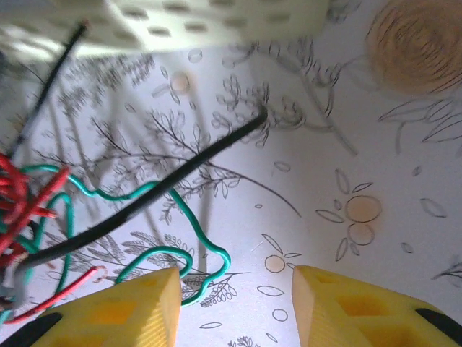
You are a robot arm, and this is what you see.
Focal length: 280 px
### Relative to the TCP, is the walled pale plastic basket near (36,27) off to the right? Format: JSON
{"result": false}

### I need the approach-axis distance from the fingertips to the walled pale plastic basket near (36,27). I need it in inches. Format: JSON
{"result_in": 1.9}

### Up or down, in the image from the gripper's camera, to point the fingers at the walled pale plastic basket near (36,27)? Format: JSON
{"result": "up"}

